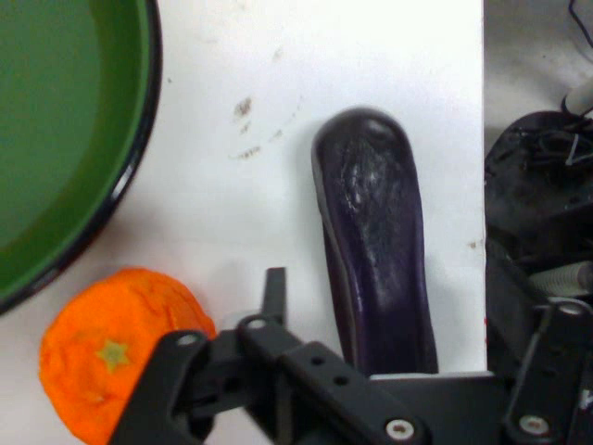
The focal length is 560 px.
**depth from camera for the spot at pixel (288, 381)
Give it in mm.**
118 mm.

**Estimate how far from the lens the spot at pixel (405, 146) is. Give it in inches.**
8.3 in.

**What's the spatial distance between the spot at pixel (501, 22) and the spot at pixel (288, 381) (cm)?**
69.0 cm.

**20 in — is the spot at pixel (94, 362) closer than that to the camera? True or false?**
True.

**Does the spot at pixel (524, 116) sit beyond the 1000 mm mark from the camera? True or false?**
False.

